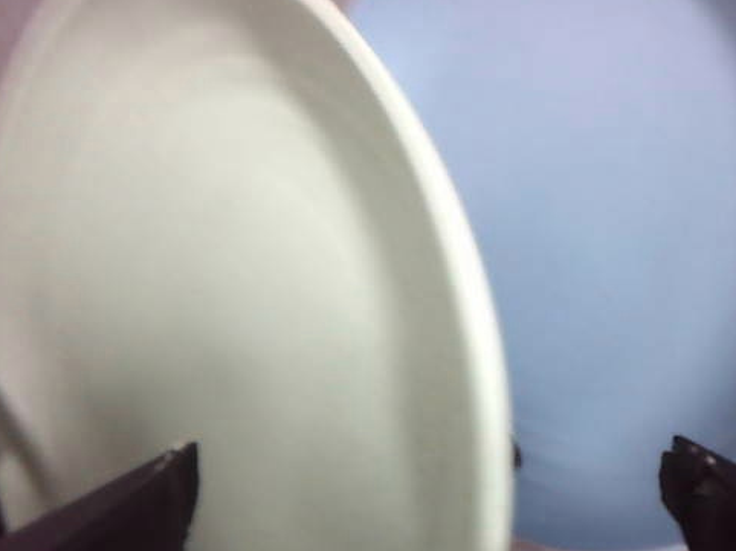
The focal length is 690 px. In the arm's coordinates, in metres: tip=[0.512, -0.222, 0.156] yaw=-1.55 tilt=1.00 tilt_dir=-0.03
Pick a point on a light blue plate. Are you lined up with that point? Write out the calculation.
Light blue plate: at (672, 135)
Where the gripper would land if lowered straight down: (431, 528)
Gap right in the image ≈ 0.066 m
Gap up in the image ≈ 0.109 m
Image right, in the arm's axes = (cos(yaw), sin(yaw)) = (cos(-1.55), sin(-1.55)) = (0.021, -1.000)
Image up, in the arm's axes = (-sin(yaw), cos(yaw)) = (1.000, 0.021)
Move = gap right * image right + gap up * image up = 0.066 * (0.021, -1.000) + 0.109 * (1.000, 0.021) = (0.110, -0.064) m
New position = tip + move = (0.512, -0.222) + (0.110, -0.064) = (0.622, -0.286) m
Distance to move = sqrt(0.110^2 + (-0.064)^2) = 0.127 m
Lined up (within 0.02 m)? 0.127 >= 0.02, so no
